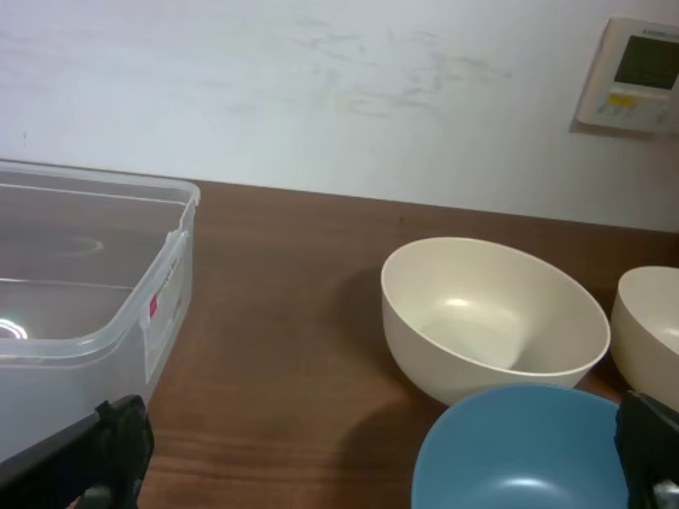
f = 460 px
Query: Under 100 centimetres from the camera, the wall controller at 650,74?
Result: Yep
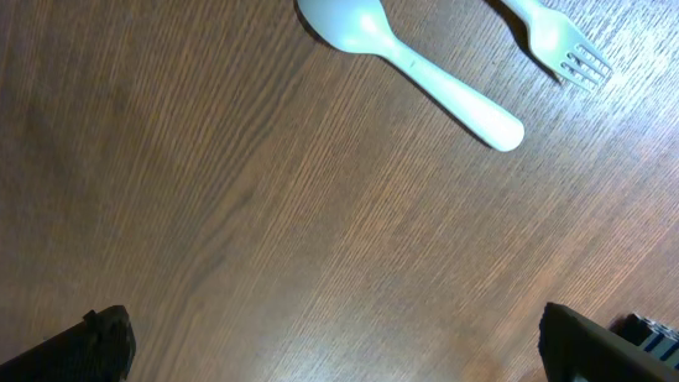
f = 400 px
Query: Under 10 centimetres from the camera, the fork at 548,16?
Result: Nope
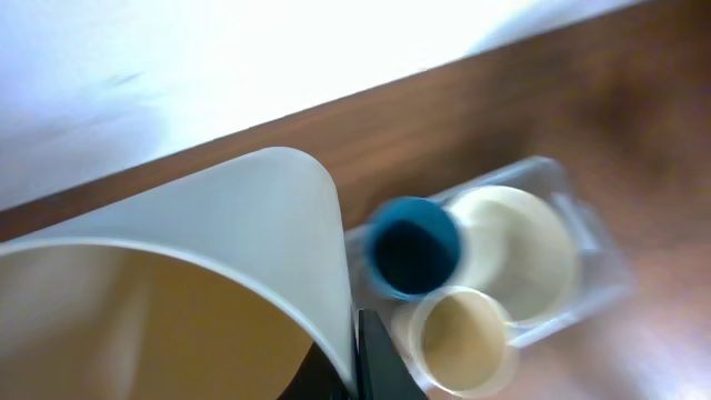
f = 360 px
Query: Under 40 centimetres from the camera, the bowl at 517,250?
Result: Nope
